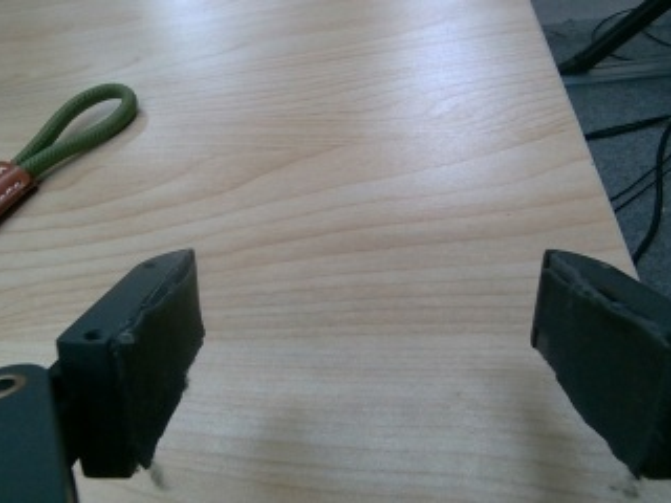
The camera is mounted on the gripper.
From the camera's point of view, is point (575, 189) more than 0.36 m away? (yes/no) No
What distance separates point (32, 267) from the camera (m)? About 0.168 m
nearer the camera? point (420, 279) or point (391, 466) Point (391, 466)
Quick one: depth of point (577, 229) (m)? About 0.140 m
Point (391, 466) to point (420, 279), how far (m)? About 0.053 m
